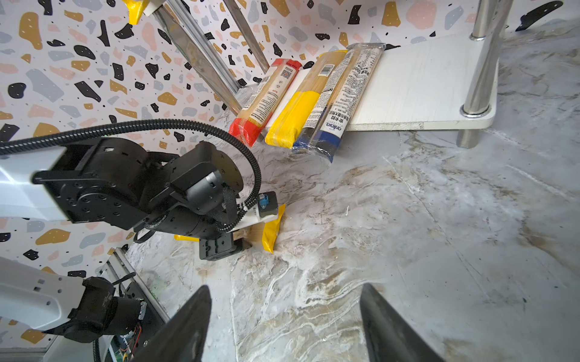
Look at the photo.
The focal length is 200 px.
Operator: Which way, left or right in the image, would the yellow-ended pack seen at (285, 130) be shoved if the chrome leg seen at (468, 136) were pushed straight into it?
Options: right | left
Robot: left
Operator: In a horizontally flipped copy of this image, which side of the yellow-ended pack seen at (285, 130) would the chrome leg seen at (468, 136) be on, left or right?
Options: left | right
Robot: left
